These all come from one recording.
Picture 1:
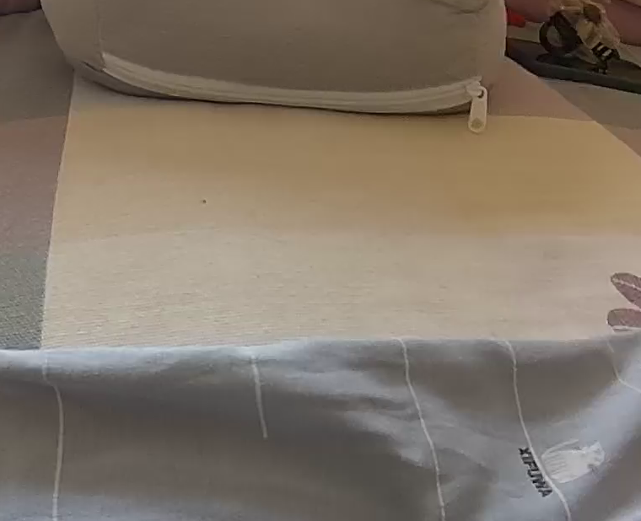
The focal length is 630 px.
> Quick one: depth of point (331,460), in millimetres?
approx. 162 millimetres
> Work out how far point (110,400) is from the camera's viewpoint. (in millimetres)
approx. 163 millimetres
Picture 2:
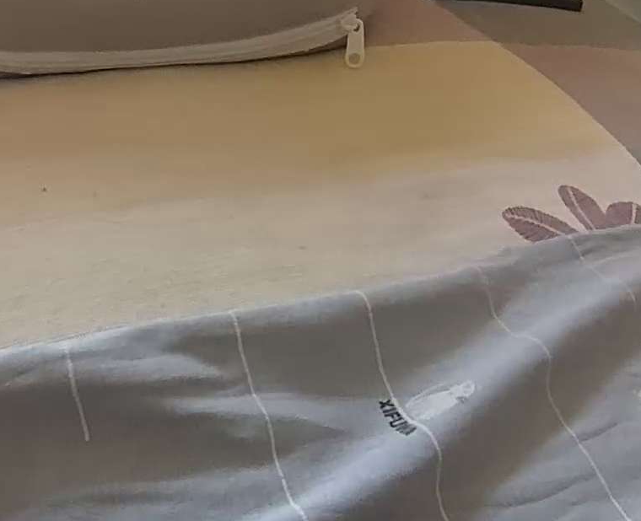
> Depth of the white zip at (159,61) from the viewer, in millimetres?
approx. 306 millimetres
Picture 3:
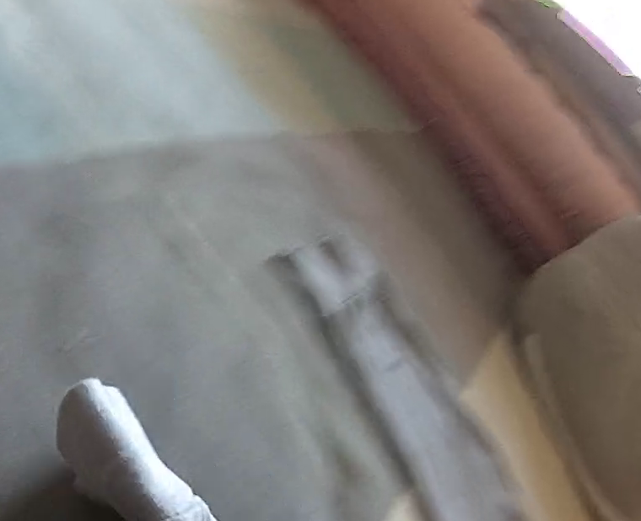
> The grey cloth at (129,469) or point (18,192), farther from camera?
point (18,192)
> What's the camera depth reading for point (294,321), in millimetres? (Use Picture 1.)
approx. 206 millimetres
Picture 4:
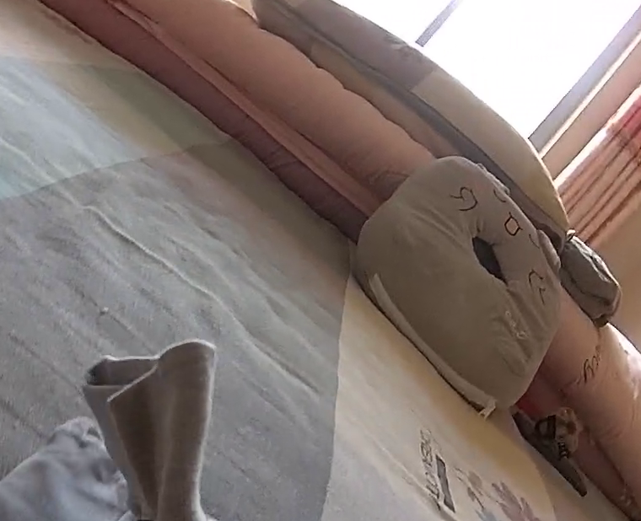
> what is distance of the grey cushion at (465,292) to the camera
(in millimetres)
approx. 771 millimetres
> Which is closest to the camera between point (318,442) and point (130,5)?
point (318,442)
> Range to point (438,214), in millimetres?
approx. 824 millimetres
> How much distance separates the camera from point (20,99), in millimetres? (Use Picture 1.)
approx. 329 millimetres
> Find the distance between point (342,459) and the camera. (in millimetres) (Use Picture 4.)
approx. 359 millimetres
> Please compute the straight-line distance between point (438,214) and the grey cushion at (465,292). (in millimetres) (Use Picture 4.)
approx. 114 millimetres
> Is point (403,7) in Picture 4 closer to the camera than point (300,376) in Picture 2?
no
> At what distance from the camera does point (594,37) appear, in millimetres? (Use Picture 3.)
approx. 834 millimetres
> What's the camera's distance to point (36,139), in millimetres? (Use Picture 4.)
approx. 424 millimetres
